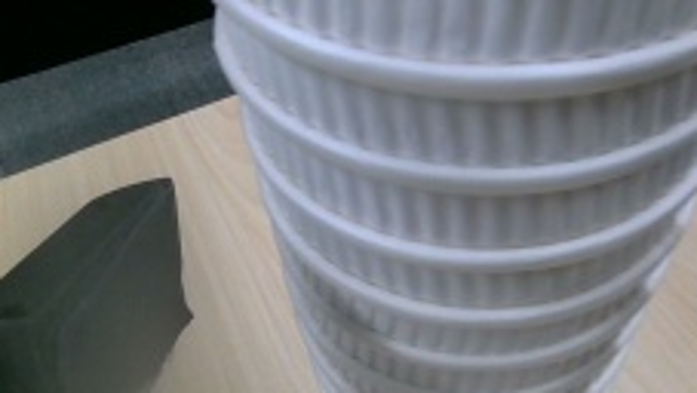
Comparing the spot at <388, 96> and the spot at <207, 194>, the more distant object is the spot at <207, 194>.
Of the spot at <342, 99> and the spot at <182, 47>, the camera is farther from the spot at <182, 47>.
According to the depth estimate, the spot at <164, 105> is 1.471 m from the camera.
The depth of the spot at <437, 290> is 0.096 m.
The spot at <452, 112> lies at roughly 0.070 m from the camera.
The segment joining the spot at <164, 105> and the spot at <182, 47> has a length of 0.189 m.
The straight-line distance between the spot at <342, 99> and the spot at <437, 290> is 0.035 m.
